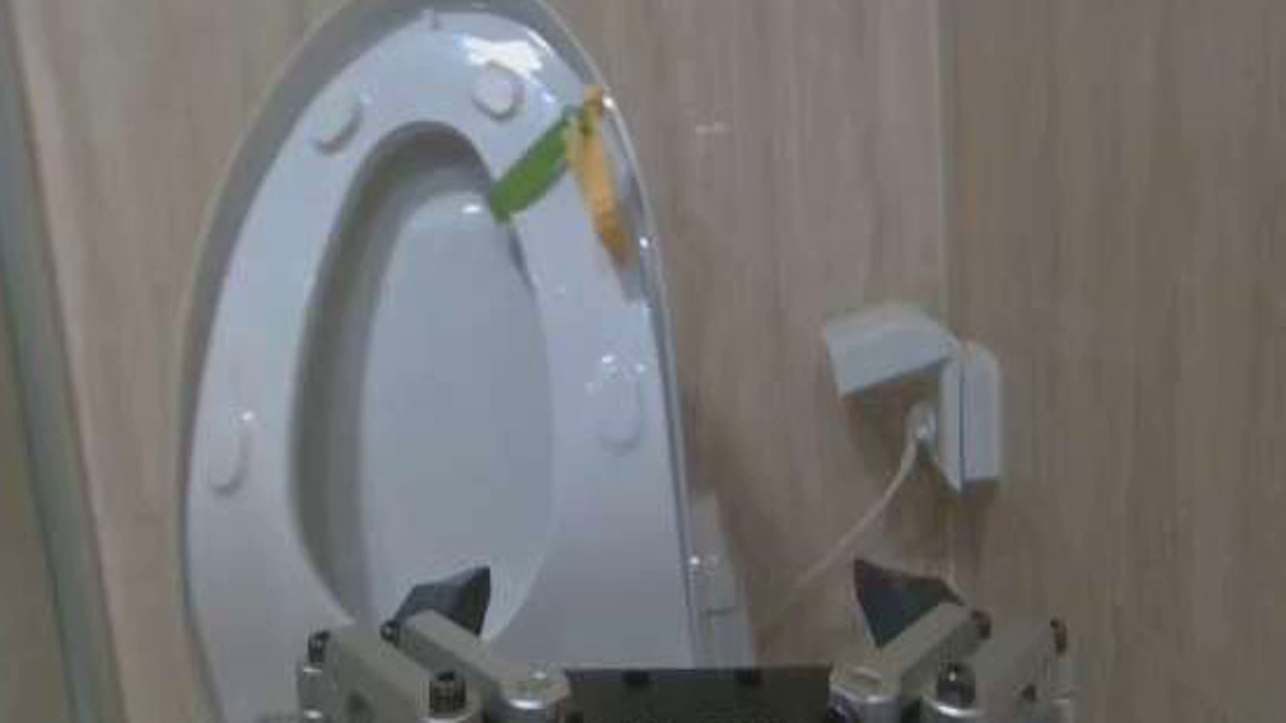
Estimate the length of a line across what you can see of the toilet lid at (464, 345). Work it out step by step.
Physical span ≈ 37.4 cm
Opposite edges: (183, 377), (663, 324)
Span in pixels = √((663 − 183)² + (377 − 324)²) = 483 px
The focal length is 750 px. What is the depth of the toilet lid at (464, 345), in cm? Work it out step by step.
Distance from the camera = focal length × physical span ÷ span in pixels = 750 × 37.4 ÷ 483 = 58.1 cm
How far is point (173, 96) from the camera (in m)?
0.89
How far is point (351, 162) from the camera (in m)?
0.60
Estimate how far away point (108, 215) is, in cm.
91.1
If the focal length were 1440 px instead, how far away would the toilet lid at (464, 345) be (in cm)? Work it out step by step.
Distance from the camera = focal length × physical span ÷ span in pixels = 1440 × 37.4 ÷ 483 = 111.5 cm
